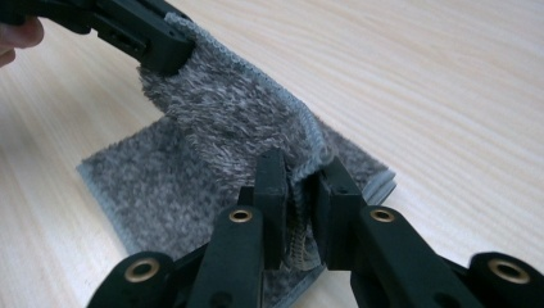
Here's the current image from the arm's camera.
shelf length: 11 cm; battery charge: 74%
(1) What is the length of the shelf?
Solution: The shelf is 11 cm long.
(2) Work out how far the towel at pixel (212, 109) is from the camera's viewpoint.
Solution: 11.9 centimetres.
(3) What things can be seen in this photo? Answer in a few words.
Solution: Grey cloth, black grippers, wooden-look table, part of a hand or fingers
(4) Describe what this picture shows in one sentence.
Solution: Two black grippers hold a fuzzy grey cloth over a pale tabletop with a wood grain, with someone's fingertips at the left edge.
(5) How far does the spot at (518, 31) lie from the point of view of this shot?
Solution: 26.8 centimetres.
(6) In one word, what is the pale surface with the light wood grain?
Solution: Table
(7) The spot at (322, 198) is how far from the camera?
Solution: 7.8 centimetres.
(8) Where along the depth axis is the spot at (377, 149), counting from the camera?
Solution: 19.1 centimetres.
